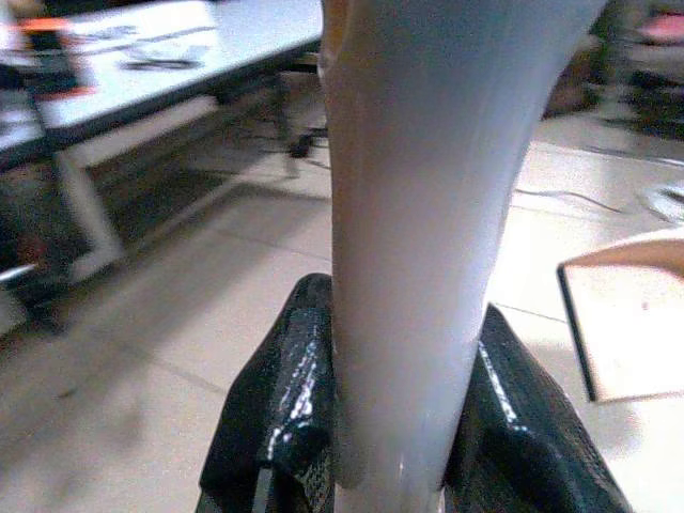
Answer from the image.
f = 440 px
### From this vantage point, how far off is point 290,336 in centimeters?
around 6.5 cm

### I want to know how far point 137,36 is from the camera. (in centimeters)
around 80.3 cm

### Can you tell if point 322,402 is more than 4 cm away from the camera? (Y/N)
Y

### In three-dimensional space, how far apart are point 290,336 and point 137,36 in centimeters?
around 93.2 cm

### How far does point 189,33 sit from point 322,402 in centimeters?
around 93.3 cm

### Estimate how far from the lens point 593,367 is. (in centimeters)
around 64.4 cm

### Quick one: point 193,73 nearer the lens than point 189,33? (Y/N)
Y

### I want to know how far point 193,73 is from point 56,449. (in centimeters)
around 77.4 cm

